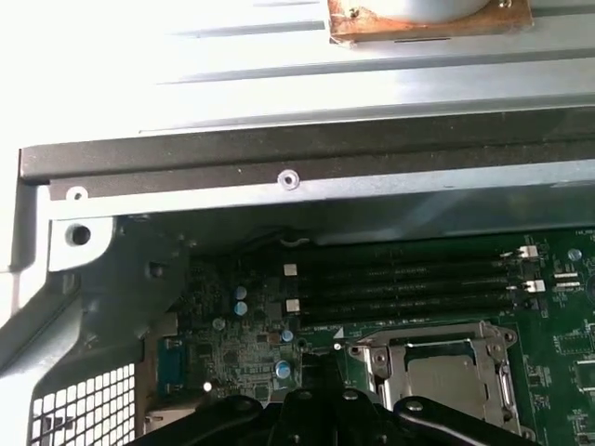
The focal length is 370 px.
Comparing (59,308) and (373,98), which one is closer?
(59,308)

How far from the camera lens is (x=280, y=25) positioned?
0.952ft

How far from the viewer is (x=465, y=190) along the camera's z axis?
0.089m

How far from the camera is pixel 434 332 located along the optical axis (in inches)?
8.70

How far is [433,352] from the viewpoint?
216 mm

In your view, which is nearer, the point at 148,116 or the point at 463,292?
the point at 463,292

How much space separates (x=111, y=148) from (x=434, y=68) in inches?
10.44

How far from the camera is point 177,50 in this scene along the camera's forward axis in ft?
0.942

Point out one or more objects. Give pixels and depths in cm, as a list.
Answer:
- case wall [307, 158]: 8.8 cm
- cpu [445, 379]: 21.0 cm

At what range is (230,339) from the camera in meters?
0.223

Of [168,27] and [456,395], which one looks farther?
[168,27]

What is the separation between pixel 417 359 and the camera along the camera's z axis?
0.212m

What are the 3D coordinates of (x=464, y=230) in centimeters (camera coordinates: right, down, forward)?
(10.1, 0.2, 22.3)

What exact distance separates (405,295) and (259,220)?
110mm

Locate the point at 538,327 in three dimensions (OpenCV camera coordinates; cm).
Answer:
(14.8, 6.2, 22.4)

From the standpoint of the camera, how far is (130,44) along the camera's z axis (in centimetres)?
28.8

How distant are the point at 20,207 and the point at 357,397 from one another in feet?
0.337

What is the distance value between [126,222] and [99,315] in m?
0.030
